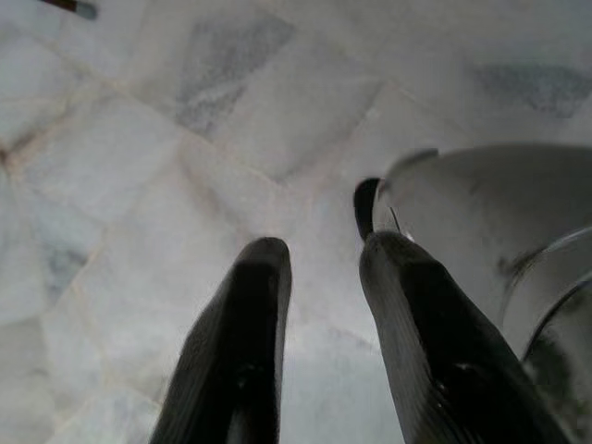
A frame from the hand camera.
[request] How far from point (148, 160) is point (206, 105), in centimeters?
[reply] 14.3 cm
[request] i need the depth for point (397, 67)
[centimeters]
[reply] 62.8 cm
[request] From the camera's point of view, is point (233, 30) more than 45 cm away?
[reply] yes
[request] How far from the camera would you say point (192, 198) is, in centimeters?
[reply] 67.1 cm
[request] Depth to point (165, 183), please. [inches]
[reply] 26.6 in
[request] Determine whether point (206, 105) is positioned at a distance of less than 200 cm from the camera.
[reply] yes
